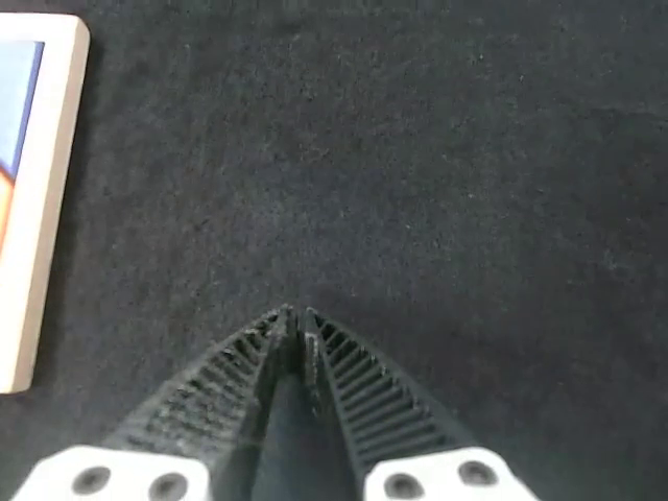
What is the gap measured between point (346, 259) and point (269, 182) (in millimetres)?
34

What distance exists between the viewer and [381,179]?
0.491 feet

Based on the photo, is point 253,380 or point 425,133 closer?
point 253,380

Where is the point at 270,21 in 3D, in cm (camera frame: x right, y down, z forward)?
(-1.9, -7.5, 16.0)

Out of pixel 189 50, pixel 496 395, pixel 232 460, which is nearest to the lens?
pixel 232 460

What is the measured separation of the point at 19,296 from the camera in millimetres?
141

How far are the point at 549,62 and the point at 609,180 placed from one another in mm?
43

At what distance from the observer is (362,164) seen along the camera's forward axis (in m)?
0.150

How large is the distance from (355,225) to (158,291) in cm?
6.3

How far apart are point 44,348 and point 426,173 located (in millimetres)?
128

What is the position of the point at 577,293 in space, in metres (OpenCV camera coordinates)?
(0.075, 0.015, 0.142)

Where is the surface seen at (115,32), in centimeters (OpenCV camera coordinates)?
(-7.1, -7.1, 16.0)

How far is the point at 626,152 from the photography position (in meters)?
0.151

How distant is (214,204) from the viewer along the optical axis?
149mm

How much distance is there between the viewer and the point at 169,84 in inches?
6.15

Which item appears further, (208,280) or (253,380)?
(208,280)

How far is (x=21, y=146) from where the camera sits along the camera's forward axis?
148mm

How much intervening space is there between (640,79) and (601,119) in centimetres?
2.0

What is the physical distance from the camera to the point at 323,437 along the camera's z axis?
0.132m

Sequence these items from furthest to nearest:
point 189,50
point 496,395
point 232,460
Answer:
1. point 189,50
2. point 496,395
3. point 232,460

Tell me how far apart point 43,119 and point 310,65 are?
0.284 ft

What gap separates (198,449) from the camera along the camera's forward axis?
0.263 feet

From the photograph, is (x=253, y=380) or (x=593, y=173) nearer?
(x=253, y=380)
